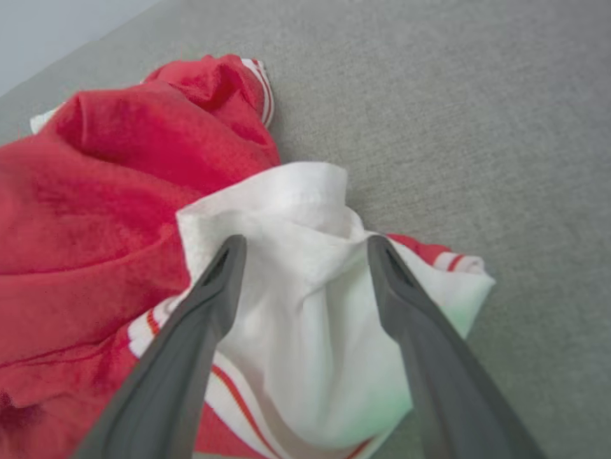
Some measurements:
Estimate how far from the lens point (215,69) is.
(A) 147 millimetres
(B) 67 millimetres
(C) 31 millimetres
A
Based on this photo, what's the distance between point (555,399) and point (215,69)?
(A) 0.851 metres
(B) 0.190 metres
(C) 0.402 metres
B
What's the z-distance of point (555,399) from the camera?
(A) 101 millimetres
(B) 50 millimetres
A
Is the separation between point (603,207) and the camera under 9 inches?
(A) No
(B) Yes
B
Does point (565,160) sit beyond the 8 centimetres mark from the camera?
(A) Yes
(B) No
A
